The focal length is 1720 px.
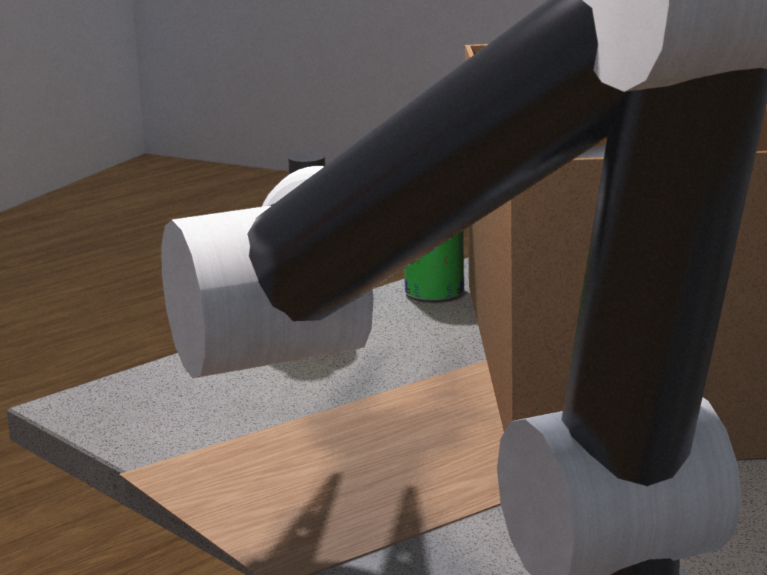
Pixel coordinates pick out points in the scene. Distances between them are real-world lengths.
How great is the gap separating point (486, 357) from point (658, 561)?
48.5 centimetres

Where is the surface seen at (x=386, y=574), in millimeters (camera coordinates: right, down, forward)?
(2, 177, 1060)

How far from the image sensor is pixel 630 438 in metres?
0.865

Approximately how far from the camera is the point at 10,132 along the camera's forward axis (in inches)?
187.54

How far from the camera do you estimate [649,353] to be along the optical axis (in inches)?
32.87

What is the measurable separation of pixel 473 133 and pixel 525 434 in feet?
0.576

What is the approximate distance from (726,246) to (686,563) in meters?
0.314

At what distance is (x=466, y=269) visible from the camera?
1.599 metres

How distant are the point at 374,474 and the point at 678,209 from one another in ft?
1.501

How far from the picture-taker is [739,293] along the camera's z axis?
115.5cm

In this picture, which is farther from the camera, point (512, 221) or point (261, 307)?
point (512, 221)

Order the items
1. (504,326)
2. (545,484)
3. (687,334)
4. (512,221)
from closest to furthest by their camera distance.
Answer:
(687,334) < (545,484) < (512,221) < (504,326)

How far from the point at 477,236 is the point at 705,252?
24.60 inches

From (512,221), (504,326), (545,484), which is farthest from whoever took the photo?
(504,326)

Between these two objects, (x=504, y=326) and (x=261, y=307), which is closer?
(x=261, y=307)

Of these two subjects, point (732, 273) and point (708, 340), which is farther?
point (732, 273)

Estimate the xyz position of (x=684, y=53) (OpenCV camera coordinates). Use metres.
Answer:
(0.126, -0.098, 0.723)

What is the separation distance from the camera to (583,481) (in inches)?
34.39

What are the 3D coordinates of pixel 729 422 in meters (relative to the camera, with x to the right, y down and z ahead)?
(0.239, 0.093, 1.187)

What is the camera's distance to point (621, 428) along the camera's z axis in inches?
33.97

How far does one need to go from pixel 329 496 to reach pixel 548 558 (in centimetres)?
28.6

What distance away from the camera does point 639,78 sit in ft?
2.417

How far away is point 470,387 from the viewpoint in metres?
1.331
